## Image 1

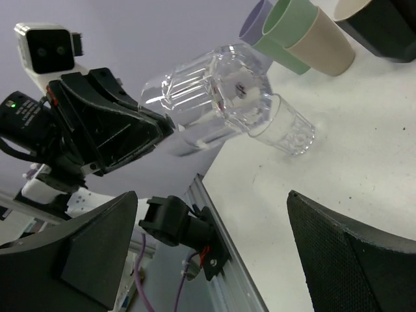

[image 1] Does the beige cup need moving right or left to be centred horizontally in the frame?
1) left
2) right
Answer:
1) left
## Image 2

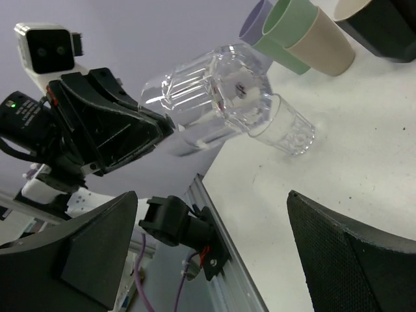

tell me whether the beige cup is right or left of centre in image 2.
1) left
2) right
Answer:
2) right
